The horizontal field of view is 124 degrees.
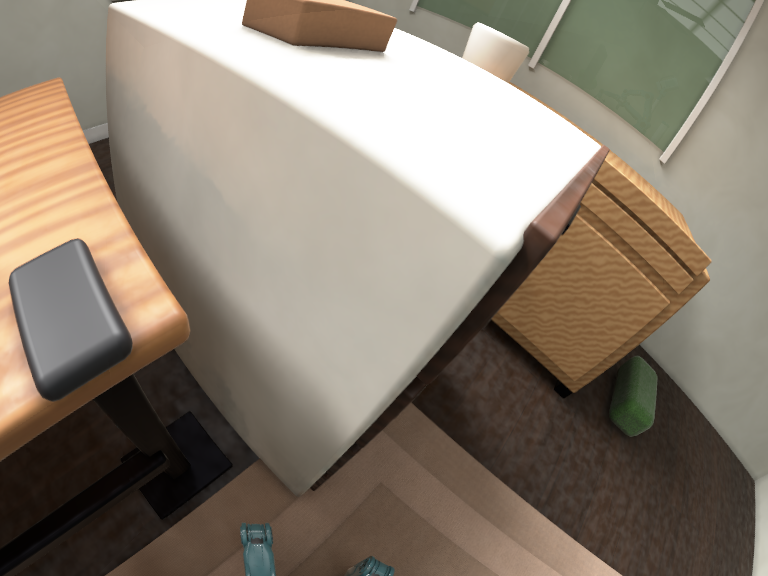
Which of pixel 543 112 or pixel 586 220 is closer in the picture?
pixel 543 112

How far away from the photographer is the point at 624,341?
1.064 meters

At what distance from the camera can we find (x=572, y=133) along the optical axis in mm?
582

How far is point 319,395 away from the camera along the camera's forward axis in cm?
40.5

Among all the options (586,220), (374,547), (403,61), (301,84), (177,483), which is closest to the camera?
(301,84)

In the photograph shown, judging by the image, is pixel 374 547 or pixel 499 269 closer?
pixel 499 269

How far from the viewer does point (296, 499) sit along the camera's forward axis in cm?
80.5

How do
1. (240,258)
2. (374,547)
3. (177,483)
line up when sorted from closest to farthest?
(240,258)
(177,483)
(374,547)

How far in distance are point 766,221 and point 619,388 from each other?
1304 mm

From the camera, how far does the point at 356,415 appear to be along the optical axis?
0.370 metres

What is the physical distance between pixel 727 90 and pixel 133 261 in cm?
232.6

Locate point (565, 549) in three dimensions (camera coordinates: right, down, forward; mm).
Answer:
(634, 913, 890)

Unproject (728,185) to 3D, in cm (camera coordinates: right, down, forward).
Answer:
(183.7, -54.7, 120.0)

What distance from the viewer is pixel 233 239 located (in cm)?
37.4

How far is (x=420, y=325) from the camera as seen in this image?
0.249 m

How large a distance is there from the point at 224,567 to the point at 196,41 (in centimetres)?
102.0

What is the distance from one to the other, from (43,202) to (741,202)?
8.247 ft

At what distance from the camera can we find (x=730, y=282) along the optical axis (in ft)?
4.477

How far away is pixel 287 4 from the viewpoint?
0.312 meters

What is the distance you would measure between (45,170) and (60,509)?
0.605 meters

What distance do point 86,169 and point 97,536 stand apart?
882 millimetres

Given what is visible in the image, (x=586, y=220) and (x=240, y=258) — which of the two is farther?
(x=586, y=220)

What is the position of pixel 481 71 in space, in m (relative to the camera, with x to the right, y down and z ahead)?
(0.227, -0.504, 0.700)
